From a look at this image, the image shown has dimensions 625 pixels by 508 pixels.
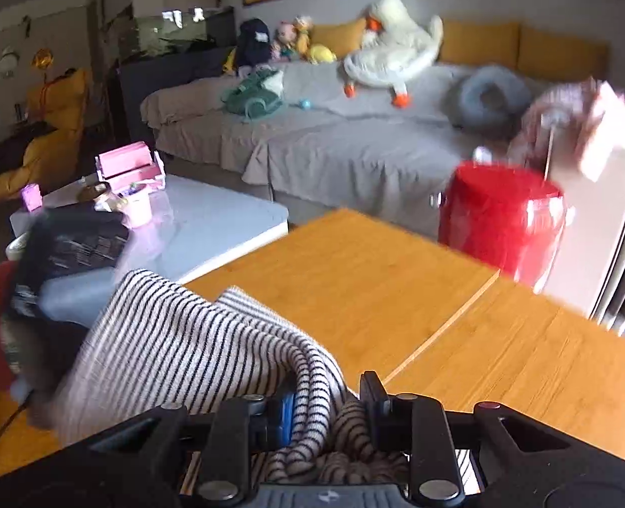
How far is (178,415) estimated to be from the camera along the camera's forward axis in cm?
8.0

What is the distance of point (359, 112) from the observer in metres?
1.77

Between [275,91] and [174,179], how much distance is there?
117.4 centimetres

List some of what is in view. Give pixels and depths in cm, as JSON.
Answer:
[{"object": "white low table", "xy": [203, 223], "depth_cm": 87.4}, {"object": "red drum stool", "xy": [500, 223], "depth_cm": 58.6}, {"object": "grey sofa", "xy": [349, 152], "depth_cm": 121.9}, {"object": "garment", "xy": [183, 338], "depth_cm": 14.5}]

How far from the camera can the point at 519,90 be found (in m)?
1.16

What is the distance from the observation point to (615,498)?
0.04m

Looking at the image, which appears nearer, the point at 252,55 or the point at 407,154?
the point at 407,154

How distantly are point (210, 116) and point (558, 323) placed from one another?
6.569 ft

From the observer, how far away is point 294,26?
2.11 meters

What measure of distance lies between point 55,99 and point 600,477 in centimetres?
293.4

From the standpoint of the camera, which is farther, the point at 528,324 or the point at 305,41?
the point at 305,41

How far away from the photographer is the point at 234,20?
2.45m

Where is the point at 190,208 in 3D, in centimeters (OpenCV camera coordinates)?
(-32.5, -12.6, 96.6)

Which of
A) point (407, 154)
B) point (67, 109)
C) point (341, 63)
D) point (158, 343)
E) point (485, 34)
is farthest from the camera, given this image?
point (67, 109)

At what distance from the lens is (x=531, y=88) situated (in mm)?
1175

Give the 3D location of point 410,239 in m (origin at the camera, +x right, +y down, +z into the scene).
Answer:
(0.134, -0.022, 0.504)

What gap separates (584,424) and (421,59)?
5.370ft

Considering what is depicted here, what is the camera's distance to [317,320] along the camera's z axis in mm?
373
